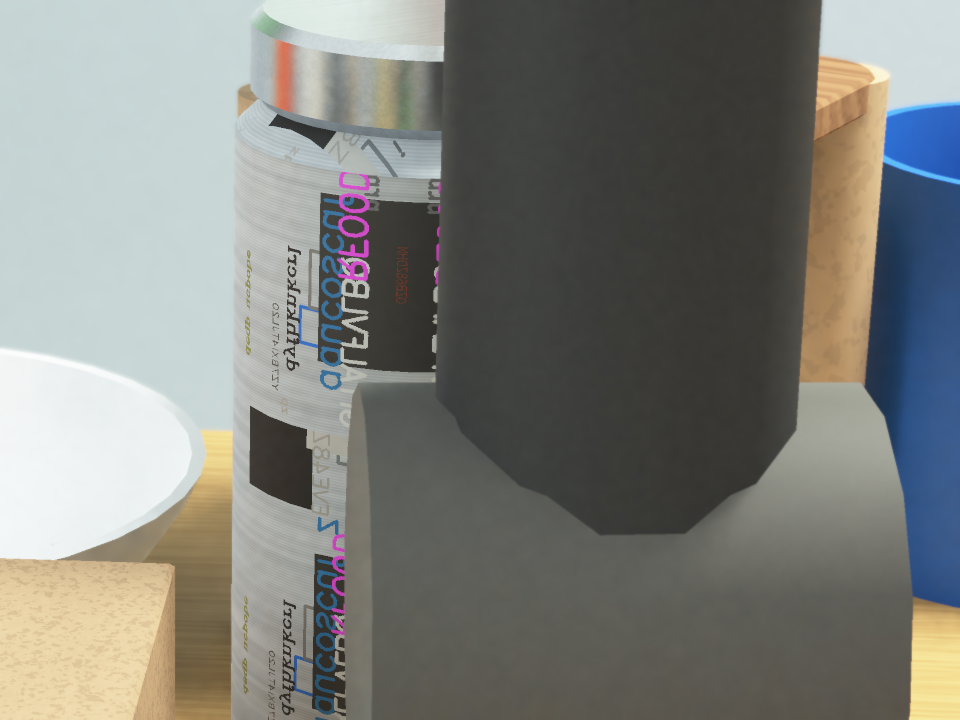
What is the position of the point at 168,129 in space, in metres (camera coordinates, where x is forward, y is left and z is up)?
(3.602, 0.389, 0.288)

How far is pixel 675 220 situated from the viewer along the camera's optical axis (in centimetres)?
34.0

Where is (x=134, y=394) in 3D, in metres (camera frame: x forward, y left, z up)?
(0.636, 0.076, -0.008)

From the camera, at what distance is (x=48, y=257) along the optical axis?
10.055 feet

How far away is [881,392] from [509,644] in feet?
0.979

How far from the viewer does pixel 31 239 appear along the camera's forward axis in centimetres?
312.6

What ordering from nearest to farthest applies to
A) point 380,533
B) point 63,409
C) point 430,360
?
point 380,533
point 430,360
point 63,409

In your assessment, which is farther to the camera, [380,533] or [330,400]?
[330,400]

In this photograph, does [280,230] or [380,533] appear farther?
[280,230]

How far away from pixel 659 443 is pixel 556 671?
3.0cm

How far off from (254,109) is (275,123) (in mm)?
12

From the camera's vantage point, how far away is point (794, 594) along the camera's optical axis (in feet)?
1.146

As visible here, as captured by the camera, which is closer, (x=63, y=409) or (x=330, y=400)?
(x=330, y=400)

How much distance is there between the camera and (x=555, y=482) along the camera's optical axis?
35.0 cm

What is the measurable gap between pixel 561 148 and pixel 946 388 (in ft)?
0.967

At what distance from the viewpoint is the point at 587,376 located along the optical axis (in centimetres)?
34.5

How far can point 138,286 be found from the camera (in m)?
2.978

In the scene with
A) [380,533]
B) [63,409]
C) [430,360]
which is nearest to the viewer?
[380,533]

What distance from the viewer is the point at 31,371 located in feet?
2.145

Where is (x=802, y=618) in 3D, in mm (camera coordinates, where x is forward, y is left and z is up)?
(349, -39, -31)

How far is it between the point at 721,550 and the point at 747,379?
21 millimetres

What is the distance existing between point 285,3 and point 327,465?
7.6 centimetres

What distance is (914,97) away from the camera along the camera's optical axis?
12.807 feet
